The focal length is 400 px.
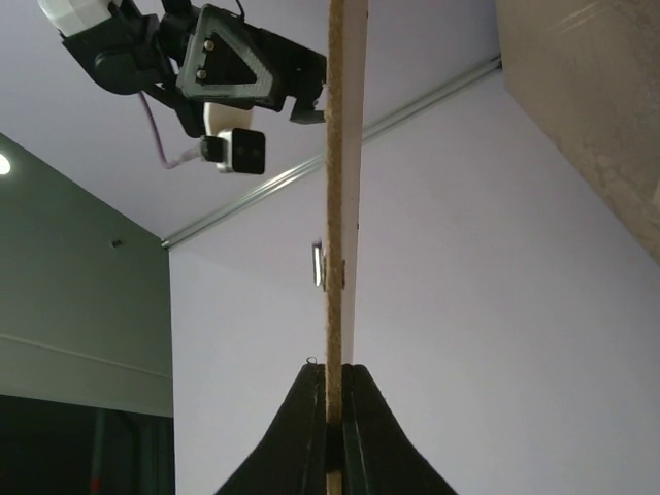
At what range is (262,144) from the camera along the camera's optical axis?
0.39m

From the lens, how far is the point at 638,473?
1.700 ft

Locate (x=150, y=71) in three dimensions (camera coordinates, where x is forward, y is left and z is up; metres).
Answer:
(0.379, 0.172, 0.168)

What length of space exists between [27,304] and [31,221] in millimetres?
431

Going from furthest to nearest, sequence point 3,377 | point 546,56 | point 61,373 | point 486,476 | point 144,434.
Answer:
point 144,434
point 61,373
point 3,377
point 546,56
point 486,476

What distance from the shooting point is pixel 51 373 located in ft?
5.65

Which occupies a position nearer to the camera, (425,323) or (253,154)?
(253,154)

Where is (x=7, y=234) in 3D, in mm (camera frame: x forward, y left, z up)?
(1802, 1465, 65)

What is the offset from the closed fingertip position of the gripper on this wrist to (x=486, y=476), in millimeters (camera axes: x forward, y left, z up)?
(486, -224, -299)

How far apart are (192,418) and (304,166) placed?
0.63m

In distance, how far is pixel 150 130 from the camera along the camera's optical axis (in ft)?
2.81

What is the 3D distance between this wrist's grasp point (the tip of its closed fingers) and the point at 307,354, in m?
0.72

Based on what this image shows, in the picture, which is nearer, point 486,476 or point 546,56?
point 486,476

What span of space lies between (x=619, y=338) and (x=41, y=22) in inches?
40.95

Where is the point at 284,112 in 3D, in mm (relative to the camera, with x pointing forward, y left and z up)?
(883, 104, 298)

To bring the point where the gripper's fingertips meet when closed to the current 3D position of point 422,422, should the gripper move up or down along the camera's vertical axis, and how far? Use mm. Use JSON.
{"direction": "down", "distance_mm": 247}

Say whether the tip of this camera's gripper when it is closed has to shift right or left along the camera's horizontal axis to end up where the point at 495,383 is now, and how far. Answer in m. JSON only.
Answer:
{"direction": "right", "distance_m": 0.258}

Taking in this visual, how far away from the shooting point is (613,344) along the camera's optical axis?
0.59 m

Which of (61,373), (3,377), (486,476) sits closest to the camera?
(486,476)

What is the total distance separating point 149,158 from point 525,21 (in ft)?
2.59

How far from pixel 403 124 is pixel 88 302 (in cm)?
182.0

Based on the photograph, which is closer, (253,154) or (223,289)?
(253,154)

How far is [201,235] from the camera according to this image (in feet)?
3.62

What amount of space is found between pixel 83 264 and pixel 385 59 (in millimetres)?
1912

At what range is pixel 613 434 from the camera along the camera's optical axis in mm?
546

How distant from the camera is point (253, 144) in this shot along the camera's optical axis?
1.243 ft

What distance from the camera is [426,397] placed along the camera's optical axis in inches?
26.21
